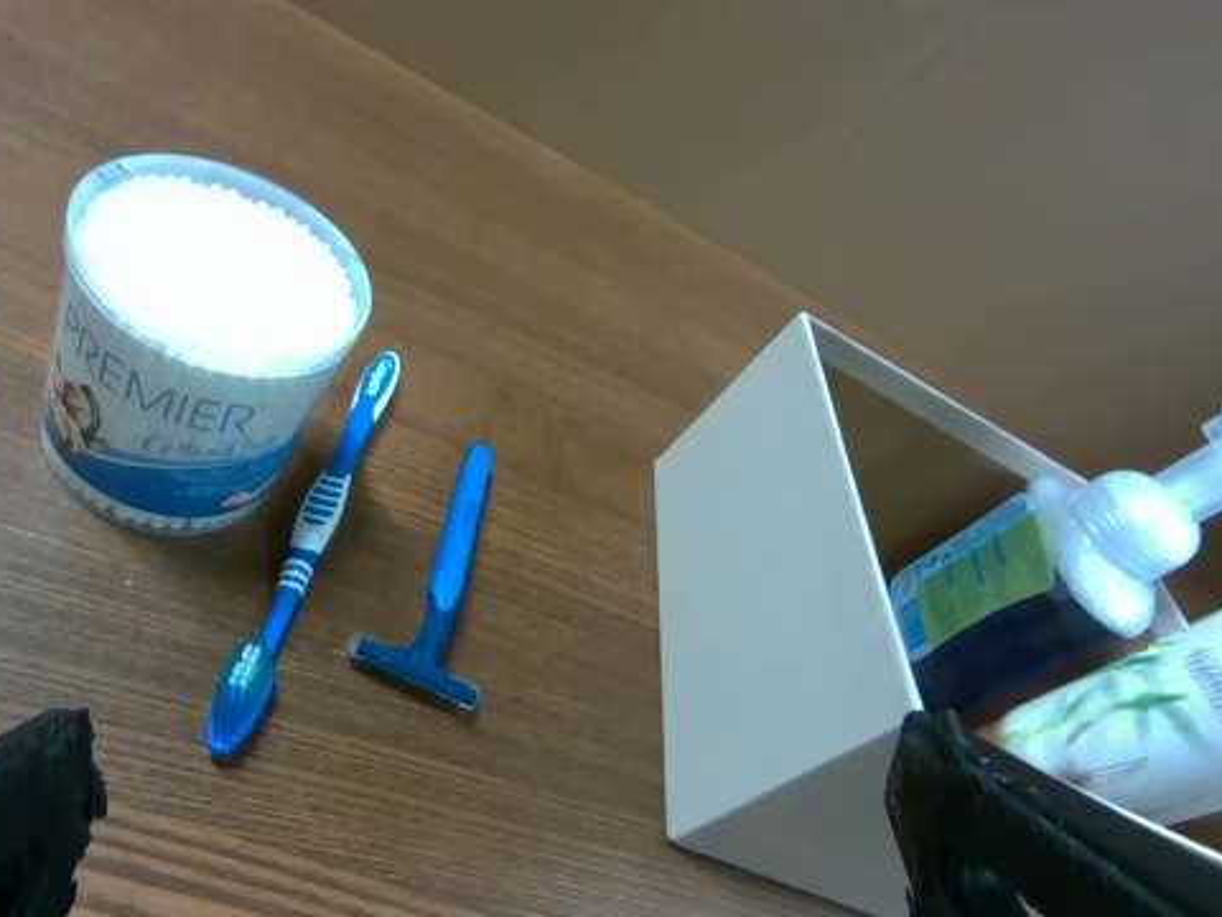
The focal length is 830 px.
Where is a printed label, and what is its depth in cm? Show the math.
Position in the image: (166, 408)
Edge pixels: (49, 373), (287, 455)
Size in pixels = sqrt((287 - 49)**2 + (455 - 373)**2) = 252 px
True size ~ 6.7 cm
Depth = focal length * true size / size in pixels = 830 * 6.7 / 252 = 22.1 cm
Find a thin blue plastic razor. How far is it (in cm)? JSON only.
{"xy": [441, 574], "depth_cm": 28.7}
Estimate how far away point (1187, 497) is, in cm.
30.5
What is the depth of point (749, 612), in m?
0.277
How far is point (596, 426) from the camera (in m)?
0.397
